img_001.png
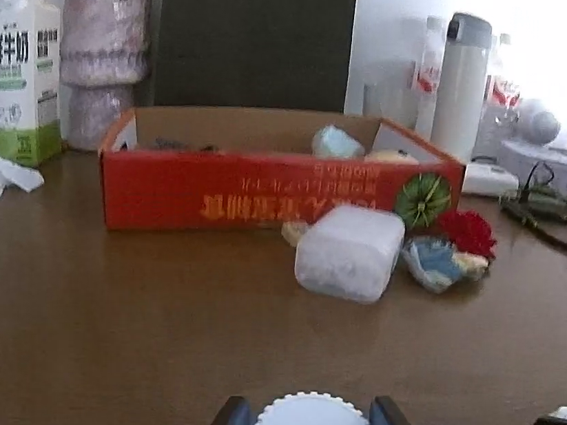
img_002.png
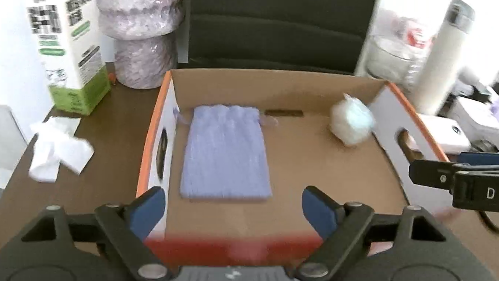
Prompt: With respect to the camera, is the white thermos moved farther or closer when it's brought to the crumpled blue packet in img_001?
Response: Closer.

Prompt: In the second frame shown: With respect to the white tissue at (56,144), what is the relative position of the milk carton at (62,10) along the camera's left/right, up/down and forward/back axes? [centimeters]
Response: Right 2.1 cm; up 16.2 cm; back 3.4 cm.

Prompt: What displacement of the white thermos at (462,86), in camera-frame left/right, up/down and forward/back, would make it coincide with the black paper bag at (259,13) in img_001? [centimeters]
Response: Left 26.9 cm; up 8.2 cm; back 4.1 cm.

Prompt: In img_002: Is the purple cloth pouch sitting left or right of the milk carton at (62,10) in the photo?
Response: Right.

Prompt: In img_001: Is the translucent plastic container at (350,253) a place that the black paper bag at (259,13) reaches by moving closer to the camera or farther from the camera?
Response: Closer.

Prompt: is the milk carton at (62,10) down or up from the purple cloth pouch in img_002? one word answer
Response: Up.

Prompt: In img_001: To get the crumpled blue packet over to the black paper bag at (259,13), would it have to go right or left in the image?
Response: Left.

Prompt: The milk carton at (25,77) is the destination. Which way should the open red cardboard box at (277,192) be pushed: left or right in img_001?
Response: Left.

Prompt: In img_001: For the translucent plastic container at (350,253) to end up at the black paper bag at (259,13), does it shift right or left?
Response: Left.

